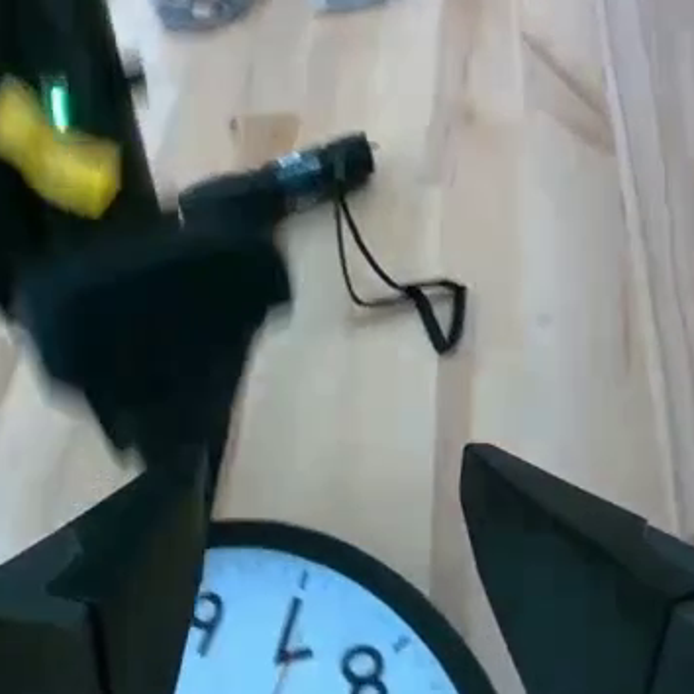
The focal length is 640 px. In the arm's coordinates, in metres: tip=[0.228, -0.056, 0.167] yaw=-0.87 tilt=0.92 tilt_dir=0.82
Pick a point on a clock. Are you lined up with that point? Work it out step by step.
Clock: pixel (318, 630)
Where the gripper would land, going straight down: (373, 624)
Gap right in the image: about -0.020 m
Gap up in the image: about -0.001 m
Image right, in the arm's axes = (cos(yaw), sin(yaw)) = (cos(-0.87), sin(-0.87)) = (0.645, -0.764)
Image up, in the arm's axes = (-sin(yaw), cos(yaw)) = (0.764, 0.645)
Move = gap right * image right + gap up * image up = -0.020 * (0.645, -0.764) + (-0.001) * (0.764, 0.645) = (-0.014, 0.015) m
Goal = tip + move = (0.228, -0.056) + (-0.014, 0.015) = (0.214, -0.041) m
Distance to move = sqrt((-0.014)^2 + 0.015^2) = 0.021 m
Lined up (within 0.02 m)? 0.021 >= 0.02, so no
